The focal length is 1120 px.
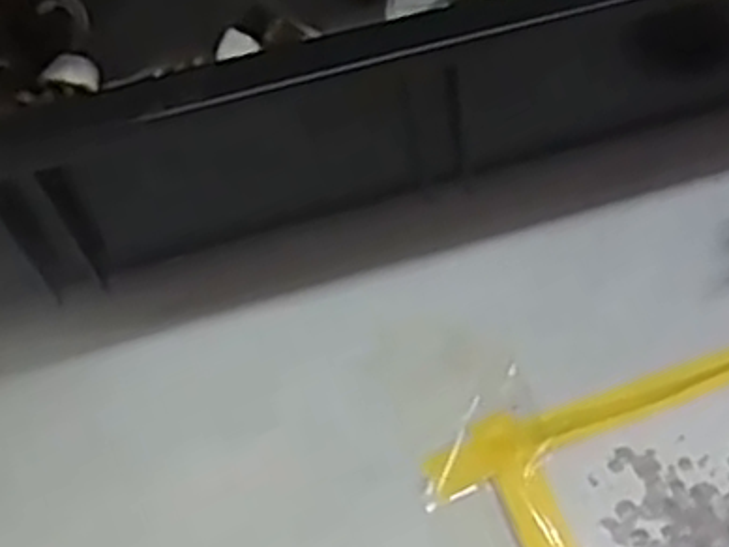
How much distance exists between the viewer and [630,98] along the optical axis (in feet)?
1.508

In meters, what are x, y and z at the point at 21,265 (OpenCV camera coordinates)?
(-0.136, -0.006, 0.481)

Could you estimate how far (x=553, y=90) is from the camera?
1.549ft

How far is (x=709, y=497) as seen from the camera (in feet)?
1.133

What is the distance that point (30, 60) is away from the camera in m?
0.448

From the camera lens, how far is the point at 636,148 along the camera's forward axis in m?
0.458

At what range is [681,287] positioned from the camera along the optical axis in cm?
39.2

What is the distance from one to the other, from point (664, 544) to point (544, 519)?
0.037m

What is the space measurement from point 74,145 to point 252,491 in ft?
0.583

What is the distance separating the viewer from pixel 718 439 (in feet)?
1.162

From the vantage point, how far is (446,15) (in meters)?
0.434

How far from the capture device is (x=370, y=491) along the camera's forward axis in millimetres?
372

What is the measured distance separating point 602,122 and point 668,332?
12.0 centimetres

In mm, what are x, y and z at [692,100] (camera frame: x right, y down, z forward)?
(137, -72, 447)

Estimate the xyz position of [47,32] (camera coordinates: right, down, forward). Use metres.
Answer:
(-0.122, -0.096, 0.452)
